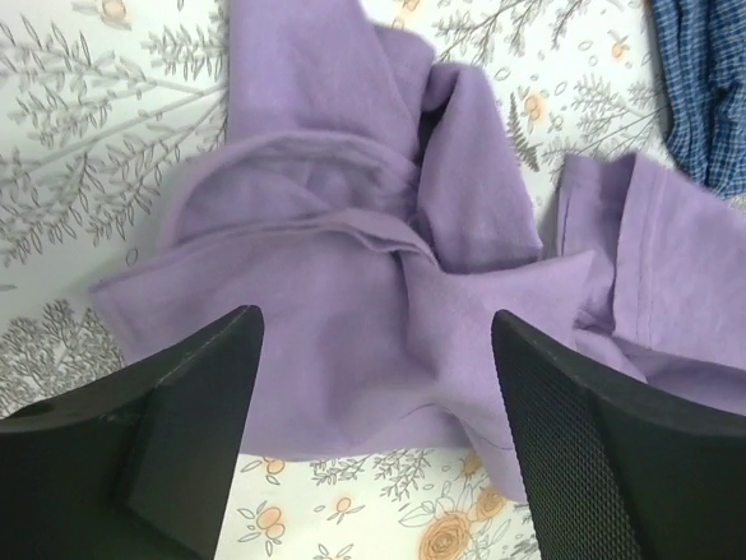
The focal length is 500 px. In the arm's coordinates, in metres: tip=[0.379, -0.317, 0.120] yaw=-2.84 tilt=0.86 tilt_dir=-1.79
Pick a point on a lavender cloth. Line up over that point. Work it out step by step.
Lavender cloth: pixel (378, 244)
Going straight down, the gripper lands at: (310, 287)
Offset right in the image ≈ 0.021 m
Offset up in the image ≈ 0.018 m
Image right, in the arm's axes = (cos(yaw), sin(yaw)) = (cos(-2.84), sin(-2.84)) = (-0.955, -0.297)
Image up, in the arm's axes = (-sin(yaw), cos(yaw)) = (0.297, -0.955)
Move = offset right × image right + offset up × image up = 0.021 × (-0.955, -0.297) + 0.018 × (0.297, -0.955) = (-0.015, -0.023) m
Target = tip + move = (0.379, -0.317) + (-0.015, -0.023) = (0.364, -0.340) m
Length of the move = √((-0.015)² + (-0.023)²) = 0.027 m
Lined up already (within 0.02 m)? 0.027 ≥ 0.02, so no
